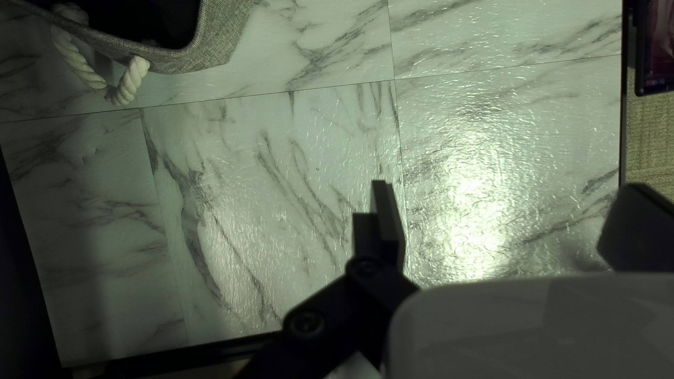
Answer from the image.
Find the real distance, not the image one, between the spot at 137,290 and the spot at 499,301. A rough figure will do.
50cm

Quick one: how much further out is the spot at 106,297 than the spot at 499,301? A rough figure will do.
40cm

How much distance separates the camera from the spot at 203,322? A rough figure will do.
50cm

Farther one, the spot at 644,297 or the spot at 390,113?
The spot at 390,113

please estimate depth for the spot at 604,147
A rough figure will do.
52cm

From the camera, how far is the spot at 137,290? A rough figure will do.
48cm

